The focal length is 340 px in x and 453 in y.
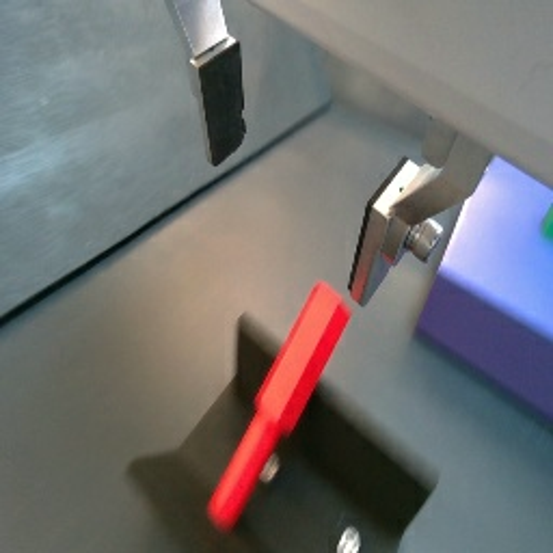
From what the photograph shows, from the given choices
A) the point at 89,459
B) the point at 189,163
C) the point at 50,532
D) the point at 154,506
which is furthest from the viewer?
the point at 189,163

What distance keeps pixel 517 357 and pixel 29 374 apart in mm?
330

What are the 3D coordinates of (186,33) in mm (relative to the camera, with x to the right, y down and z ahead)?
(-33, -72, 132)

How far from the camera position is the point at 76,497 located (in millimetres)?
179

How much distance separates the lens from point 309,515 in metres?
0.181

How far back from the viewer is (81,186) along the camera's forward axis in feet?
0.918

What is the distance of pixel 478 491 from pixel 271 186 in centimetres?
28.4

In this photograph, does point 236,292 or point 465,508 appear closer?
point 465,508

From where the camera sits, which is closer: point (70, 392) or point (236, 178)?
point (70, 392)

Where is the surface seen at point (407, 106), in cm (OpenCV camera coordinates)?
(20.5, -19.1, 50.3)

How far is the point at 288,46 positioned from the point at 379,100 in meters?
0.152

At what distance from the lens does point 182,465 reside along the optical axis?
18.5 cm

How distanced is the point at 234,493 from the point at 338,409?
2.37 inches

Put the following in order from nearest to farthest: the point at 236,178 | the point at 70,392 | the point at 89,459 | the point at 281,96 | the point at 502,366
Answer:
the point at 89,459 < the point at 70,392 < the point at 502,366 < the point at 236,178 < the point at 281,96

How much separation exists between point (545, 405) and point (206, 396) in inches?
9.29

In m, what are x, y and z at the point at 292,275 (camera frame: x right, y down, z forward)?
(0.020, -0.001, 0.303)

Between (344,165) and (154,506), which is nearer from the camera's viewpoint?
(154,506)

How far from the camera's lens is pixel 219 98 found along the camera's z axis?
152 millimetres

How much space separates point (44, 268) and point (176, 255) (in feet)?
0.327

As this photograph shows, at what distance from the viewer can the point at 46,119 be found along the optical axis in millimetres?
272

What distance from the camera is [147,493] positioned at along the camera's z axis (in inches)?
5.89

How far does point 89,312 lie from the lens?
0.253 meters

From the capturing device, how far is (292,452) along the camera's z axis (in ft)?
0.657
